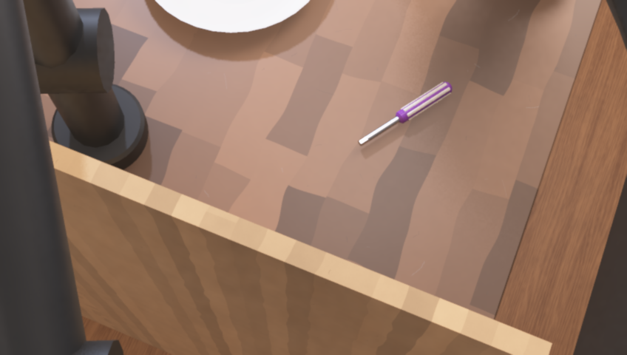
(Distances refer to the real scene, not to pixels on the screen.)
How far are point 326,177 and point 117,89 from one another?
0.843 ft

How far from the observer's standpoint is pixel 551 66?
1027 mm

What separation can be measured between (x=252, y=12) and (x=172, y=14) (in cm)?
9.6

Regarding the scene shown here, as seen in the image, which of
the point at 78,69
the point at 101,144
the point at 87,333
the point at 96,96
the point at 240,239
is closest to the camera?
the point at 240,239

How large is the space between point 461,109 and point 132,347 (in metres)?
0.97

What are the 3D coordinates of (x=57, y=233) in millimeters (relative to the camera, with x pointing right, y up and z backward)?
(-161, -35, -534)

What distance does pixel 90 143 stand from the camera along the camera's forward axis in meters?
0.93

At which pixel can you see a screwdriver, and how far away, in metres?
[412,109], 0.985 metres

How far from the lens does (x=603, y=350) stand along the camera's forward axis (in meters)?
1.51

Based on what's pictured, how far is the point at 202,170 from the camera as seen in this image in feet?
3.18

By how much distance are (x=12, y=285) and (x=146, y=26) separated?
1.888 ft

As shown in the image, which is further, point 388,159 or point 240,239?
point 388,159

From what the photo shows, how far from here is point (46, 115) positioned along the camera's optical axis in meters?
0.99

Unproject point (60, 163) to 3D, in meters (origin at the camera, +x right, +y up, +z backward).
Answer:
(-0.208, 0.012, -0.698)

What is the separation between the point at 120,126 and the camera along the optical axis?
93.9cm

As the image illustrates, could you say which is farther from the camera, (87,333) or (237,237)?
(87,333)

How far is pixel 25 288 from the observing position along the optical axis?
1.696ft

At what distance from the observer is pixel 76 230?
905 mm
